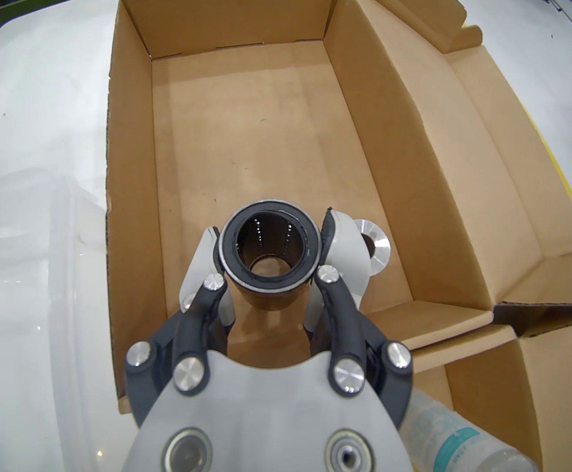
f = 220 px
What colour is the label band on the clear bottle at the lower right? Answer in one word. Teal
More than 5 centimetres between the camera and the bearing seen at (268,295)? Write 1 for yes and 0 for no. 1
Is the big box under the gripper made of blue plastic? No, it's brown cardboard.
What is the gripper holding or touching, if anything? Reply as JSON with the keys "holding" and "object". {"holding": true, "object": "hollow metal cylinder with a dark rim"}
